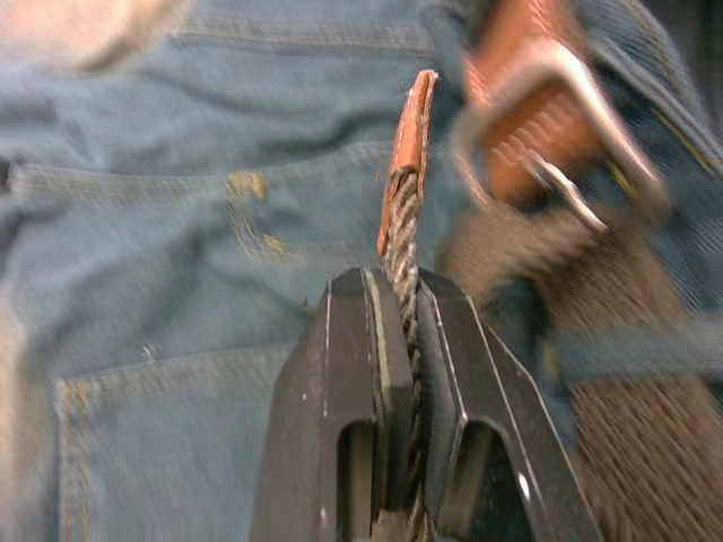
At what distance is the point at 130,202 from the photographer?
20.8 cm

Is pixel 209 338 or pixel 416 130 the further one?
pixel 209 338

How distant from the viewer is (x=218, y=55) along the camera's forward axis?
8.72 inches

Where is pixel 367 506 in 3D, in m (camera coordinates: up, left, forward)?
(-0.032, -0.001, 0.059)

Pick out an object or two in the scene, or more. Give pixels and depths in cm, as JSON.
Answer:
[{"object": "braided belt", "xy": [406, 203], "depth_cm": 8.6}]

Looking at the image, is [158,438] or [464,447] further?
[158,438]

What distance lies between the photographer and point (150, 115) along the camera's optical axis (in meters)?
0.217

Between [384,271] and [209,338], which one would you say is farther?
[209,338]

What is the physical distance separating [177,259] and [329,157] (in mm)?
83

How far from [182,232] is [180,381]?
0.220 ft

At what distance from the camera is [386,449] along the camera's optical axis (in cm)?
6.2

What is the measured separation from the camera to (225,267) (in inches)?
7.88

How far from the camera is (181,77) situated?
0.721 feet

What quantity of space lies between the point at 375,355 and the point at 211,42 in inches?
8.66

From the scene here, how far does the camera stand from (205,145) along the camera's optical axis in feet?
0.695

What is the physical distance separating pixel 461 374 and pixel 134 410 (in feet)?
0.603

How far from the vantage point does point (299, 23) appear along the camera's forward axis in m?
0.221

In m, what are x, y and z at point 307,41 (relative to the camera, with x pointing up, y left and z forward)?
(0.112, 0.026, 0.218)
